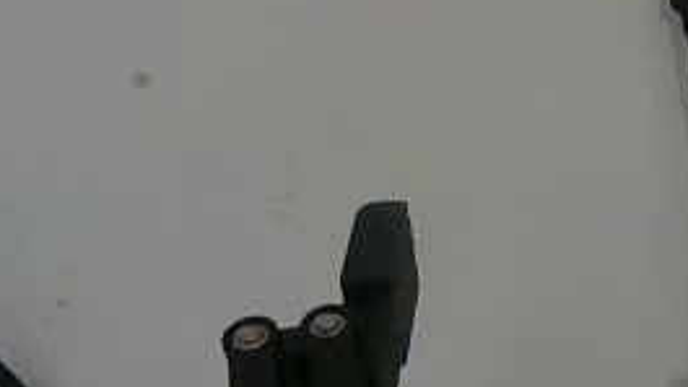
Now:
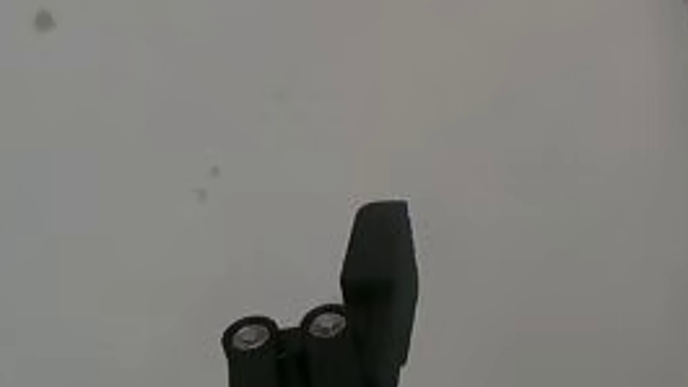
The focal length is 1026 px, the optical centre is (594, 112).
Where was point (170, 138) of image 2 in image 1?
[255, 173]
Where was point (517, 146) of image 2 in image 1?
[541, 168]
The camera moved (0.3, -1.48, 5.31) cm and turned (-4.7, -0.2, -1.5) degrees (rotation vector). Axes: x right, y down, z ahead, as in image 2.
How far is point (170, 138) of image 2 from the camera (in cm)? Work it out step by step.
Match in image 1: (255, 173)
Lens distortion: small
Corrected for the turn = (255, 173) rotated by (4.7, 0.2, 1.5) degrees = (259, 80)
Shift in x = 259 − 170 = 89 px
Pixels from centre = 259 − 594 = -335 px
Depth = (focal length × move right − pixels from centre × move ahead) / shift = (1026 × 0.3 − (-335) × 5.31) / 89 = (307.8 − (-1778.85)) / 89 = 2086.65 / 89 = 23.4 cm
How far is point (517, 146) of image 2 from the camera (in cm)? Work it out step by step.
Match in image 1: (541, 168)
Lens distortion: small
Corrected for the turn = (541, 168) rotated by (4.7, 0.2, 1.5) degrees = (544, 82)
Shift in y = 82 − 146 = -64 px
Pixels from centre = 82 − 112 = -30 px
Depth = (focal length × move down − pixels from centre × move ahead) / shift = (1026 × (-1.48) − (-30) × 5.31) / (-64) = (-1518.48 − (-159.3)) / (-64) = -1359.18 / (-64) = 21.2 cm
